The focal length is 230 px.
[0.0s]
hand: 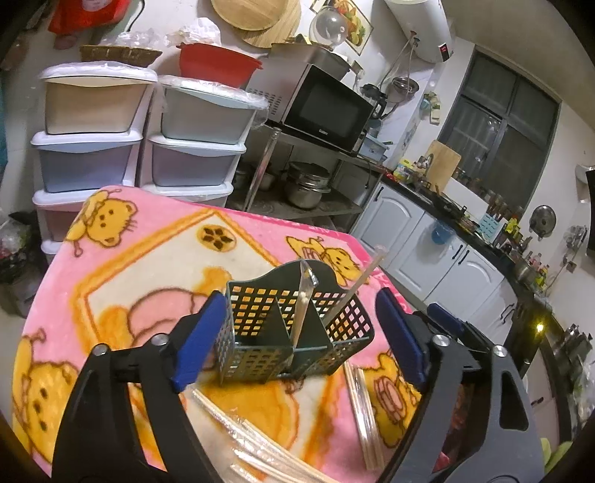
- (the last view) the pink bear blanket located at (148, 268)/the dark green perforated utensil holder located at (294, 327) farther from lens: The pink bear blanket
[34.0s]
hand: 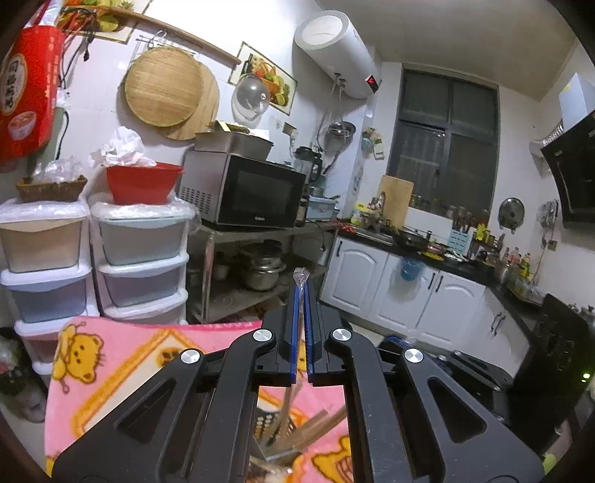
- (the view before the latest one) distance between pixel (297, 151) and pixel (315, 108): 0.660 m
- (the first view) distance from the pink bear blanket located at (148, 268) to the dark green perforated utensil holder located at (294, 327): 0.279 m
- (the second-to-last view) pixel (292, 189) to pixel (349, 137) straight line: 0.384 m
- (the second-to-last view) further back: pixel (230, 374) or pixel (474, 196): Pixel (474, 196)
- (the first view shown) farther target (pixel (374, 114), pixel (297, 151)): Pixel (297, 151)
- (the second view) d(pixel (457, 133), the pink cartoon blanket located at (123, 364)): 2.796 m
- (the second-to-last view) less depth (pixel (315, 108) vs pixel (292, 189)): Pixel (315, 108)
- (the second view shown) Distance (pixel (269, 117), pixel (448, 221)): 1.738 m
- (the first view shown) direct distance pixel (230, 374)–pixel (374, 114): 1.353 m
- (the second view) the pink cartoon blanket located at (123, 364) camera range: 0.344 m
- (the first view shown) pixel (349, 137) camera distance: 0.926 m
